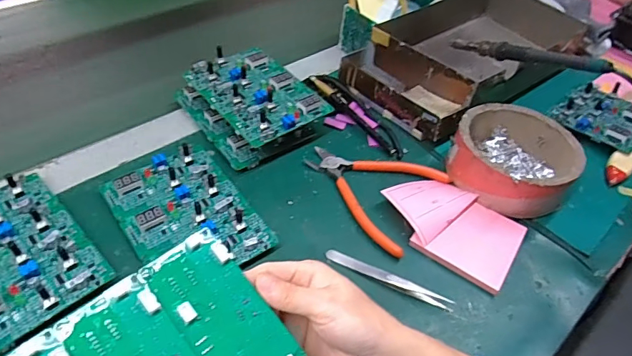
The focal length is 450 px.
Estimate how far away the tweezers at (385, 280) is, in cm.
38.7
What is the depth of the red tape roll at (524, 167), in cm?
47.1
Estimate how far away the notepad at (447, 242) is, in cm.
42.9
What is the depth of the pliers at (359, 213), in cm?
46.6
